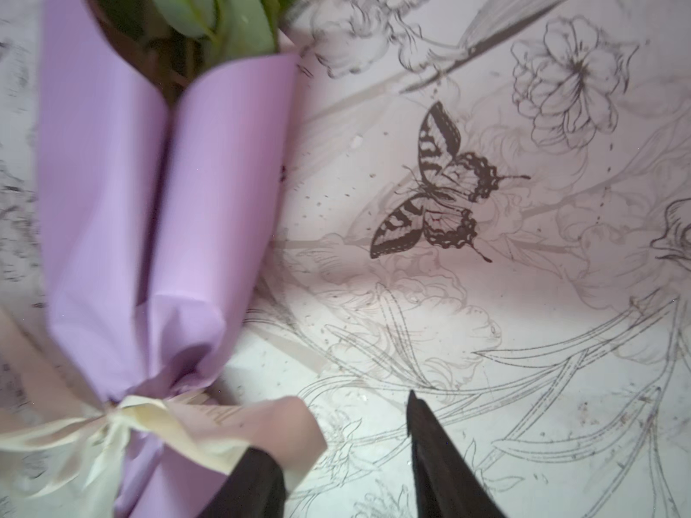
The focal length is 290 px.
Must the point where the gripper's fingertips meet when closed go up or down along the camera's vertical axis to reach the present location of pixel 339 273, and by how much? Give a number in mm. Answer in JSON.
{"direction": "up", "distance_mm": 40}

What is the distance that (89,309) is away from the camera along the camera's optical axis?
0.136m

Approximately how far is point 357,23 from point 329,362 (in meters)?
0.202

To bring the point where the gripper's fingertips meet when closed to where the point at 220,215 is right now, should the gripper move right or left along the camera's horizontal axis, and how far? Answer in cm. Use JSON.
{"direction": "left", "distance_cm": 5.6}

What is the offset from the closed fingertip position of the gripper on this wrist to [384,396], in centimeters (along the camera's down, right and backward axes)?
(2.7, 2.3, -7.8)

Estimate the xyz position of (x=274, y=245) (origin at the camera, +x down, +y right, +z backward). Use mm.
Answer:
(-9, -48, -197)

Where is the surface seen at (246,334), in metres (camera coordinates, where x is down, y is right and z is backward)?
(0.048, -0.068, -0.202)

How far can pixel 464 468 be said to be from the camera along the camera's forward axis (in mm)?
67

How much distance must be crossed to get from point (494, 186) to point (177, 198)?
0.517 ft

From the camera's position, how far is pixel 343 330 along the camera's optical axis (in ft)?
0.596

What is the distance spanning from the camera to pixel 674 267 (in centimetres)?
13.5

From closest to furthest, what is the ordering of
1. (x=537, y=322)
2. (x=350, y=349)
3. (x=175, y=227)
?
1. (x=175, y=227)
2. (x=537, y=322)
3. (x=350, y=349)

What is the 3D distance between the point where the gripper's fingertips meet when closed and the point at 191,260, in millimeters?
90

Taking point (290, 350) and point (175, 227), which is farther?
point (290, 350)

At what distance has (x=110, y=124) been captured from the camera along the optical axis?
12.4 centimetres

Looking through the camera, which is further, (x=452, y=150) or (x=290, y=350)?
(x=290, y=350)

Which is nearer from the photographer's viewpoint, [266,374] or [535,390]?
[535,390]

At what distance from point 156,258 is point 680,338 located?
0.792 ft

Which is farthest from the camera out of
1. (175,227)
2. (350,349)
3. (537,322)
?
(350,349)

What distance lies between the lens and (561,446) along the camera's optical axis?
0.484ft

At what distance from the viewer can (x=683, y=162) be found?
134mm

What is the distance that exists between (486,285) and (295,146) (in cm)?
14.3

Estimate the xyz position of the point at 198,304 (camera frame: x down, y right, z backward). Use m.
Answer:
(0.019, -0.067, -0.134)

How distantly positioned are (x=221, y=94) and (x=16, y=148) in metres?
0.301

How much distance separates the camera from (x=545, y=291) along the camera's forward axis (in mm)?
150

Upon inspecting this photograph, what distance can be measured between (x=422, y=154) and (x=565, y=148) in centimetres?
7.2

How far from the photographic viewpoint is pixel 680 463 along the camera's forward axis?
0.438ft
